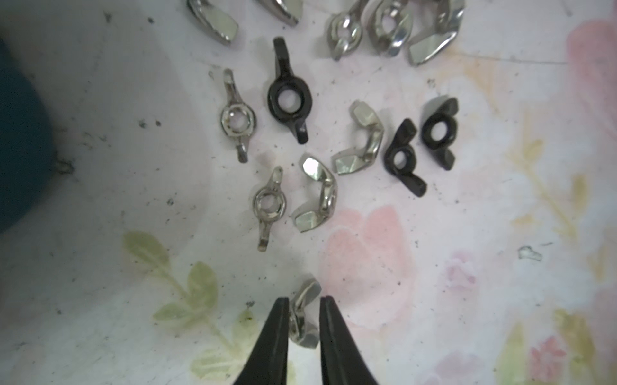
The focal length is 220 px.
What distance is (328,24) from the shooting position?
4.06 inches

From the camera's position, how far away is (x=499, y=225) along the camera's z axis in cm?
12.6

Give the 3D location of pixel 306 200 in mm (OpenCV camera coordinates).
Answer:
(1, 5, 109)

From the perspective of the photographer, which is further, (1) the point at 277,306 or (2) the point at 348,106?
(2) the point at 348,106

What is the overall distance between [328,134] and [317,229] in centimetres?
4.6

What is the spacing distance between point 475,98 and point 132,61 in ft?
0.556

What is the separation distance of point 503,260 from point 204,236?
0.556ft

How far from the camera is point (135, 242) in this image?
0.331 ft

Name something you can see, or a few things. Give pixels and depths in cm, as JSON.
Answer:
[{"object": "silver wing nut", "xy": [301, 316], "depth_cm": 10.9}]

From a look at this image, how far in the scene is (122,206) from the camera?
0.099m

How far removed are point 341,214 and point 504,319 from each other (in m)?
0.122

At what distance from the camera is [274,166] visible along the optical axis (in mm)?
106

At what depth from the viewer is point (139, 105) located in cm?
9.6

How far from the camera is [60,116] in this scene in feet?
0.303

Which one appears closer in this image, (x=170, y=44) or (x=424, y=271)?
(x=170, y=44)

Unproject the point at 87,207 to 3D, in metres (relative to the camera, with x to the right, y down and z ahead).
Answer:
(-0.098, 0.008, 0.097)

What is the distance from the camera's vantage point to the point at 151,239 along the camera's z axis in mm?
102
